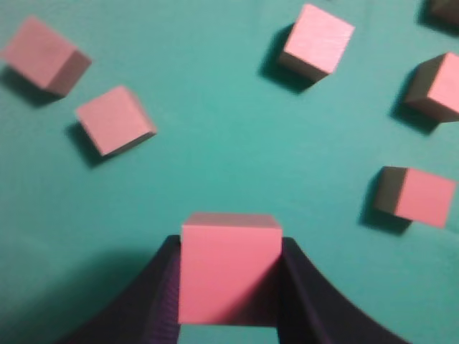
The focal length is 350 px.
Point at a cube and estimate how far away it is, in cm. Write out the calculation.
Position in the image: (37, 53)
Edge pixels: (29, 80), (61, 37)
Size in pixels = sqrt((61 - 29)^2 + (80 - 37)^2) = 54 px
Actual size ≈ 3.0 cm
Depth = focal length * actual size / size in pixels = 350 * 3.0 / 54 = 19.4 cm
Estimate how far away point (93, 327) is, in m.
0.07
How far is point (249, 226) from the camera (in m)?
0.11
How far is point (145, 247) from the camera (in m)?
0.23
